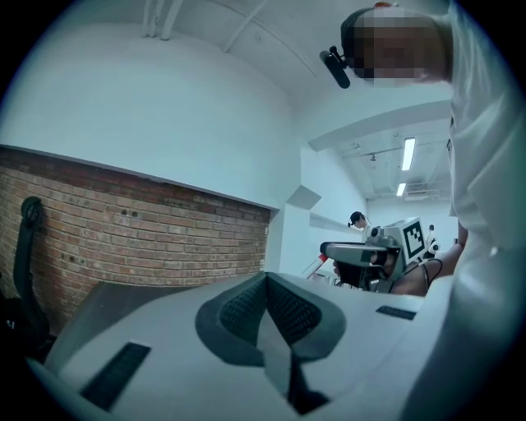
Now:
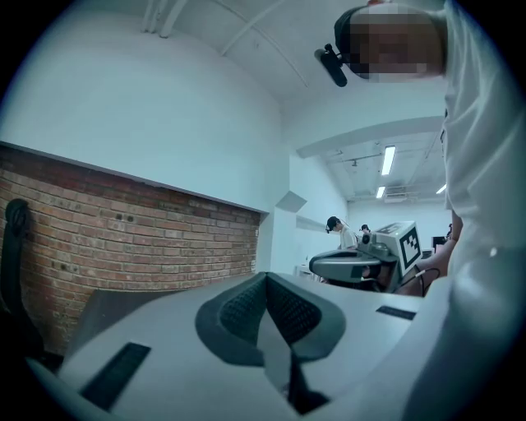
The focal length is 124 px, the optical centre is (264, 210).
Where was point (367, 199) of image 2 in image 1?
[387, 197]
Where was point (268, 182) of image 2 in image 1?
[278, 176]
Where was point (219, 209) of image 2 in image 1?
[226, 205]
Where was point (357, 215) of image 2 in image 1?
[377, 214]
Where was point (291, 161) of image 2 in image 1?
[302, 154]
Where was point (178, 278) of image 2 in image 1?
[181, 274]
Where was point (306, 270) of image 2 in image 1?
[321, 270]
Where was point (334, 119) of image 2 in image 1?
[348, 107]
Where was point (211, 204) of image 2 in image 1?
[217, 200]
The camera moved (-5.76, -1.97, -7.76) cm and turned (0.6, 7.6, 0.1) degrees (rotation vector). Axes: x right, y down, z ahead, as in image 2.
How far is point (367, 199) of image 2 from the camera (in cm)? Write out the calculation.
Match in image 1: (387, 197)
Lens distortion: too large to triangulate
Estimated depth ≈ 434.5 cm
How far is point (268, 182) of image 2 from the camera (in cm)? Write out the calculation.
Match in image 1: (278, 176)
Lens distortion: small
With the camera's turn undone = (278, 176) rotated by (-0.6, -7.6, -0.1) degrees = (261, 178)
Disparity in x = 261 - 268 = -7 px, too small to triangulate
Estimated depth ≈ 120.6 cm
